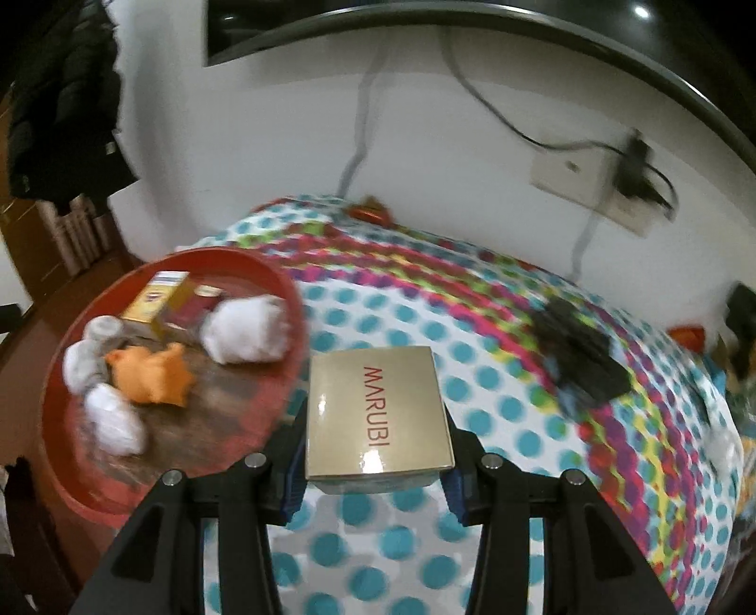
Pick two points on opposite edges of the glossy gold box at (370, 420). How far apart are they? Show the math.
Physical size ≈ 4.2 cm
Edge pixels: (307, 424), (445, 416)
Size in pixels = sqrt((445 - 307)^2 + (424 - 416)^2) = 138 px
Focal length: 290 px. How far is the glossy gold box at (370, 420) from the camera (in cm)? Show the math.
Depth = focal length * physical size / size in pixels = 290 * 4.2 / 138 = 8.8 cm
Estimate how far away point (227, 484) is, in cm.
6.3
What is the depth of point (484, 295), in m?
0.32
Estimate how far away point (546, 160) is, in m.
0.26
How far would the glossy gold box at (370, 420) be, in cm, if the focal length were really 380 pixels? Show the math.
Depth = focal length * physical size / size in pixels = 380 * 4.2 / 138 = 11.6 cm
